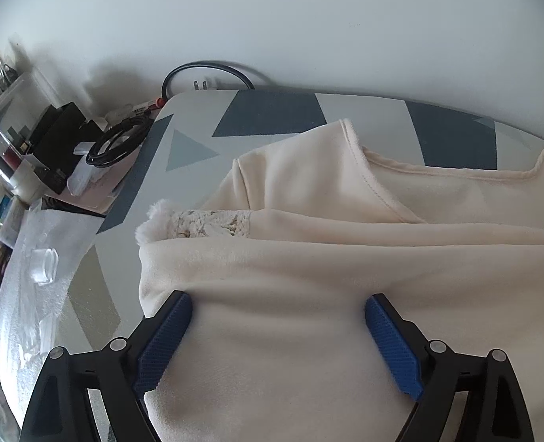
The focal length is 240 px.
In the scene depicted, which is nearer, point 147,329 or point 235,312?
point 147,329

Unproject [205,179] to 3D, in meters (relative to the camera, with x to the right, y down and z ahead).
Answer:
(-0.058, -0.037, 0.206)

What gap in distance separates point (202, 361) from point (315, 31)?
0.286 meters

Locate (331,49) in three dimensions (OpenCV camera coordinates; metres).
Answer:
(0.061, -0.180, 0.201)

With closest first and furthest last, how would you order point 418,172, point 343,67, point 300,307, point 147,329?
point 147,329 → point 300,307 → point 418,172 → point 343,67

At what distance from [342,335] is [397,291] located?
37 millimetres

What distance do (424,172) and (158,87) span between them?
0.347 meters

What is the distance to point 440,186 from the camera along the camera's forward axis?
0.498ft

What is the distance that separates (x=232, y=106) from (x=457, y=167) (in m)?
0.240

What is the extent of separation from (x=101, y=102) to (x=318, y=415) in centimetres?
50.3

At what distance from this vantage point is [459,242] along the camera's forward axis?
11.5 centimetres

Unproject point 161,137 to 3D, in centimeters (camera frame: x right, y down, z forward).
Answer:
(-12.7, -9.5, 24.6)

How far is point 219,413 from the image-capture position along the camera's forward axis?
8.3cm

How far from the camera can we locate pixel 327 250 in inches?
4.51

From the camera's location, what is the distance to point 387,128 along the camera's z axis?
20.2 centimetres

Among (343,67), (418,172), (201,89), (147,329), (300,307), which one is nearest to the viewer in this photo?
(147,329)

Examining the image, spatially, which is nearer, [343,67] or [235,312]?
[235,312]

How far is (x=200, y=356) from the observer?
100mm

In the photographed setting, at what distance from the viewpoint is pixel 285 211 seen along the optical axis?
14.9 cm

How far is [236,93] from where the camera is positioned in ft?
0.875

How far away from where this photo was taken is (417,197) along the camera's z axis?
15.2 centimetres

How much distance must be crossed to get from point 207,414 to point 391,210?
0.492 feet

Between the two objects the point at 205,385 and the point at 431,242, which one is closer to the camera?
the point at 205,385
